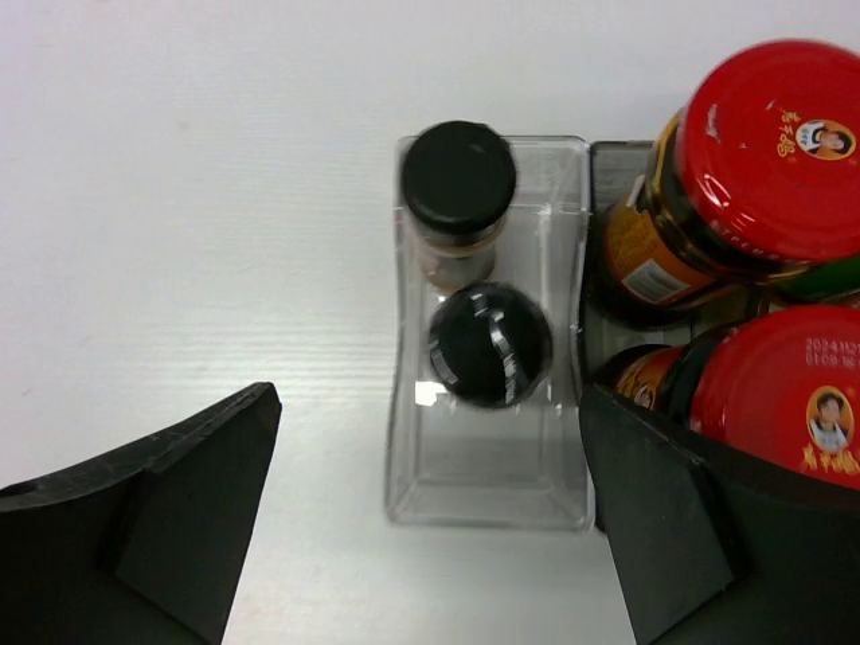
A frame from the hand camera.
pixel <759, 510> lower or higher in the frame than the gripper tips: lower
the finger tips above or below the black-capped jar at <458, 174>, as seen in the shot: below
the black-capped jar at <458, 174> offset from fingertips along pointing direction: 0.070 m
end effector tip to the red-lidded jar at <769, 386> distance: 0.089 m
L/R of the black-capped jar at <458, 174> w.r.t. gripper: right
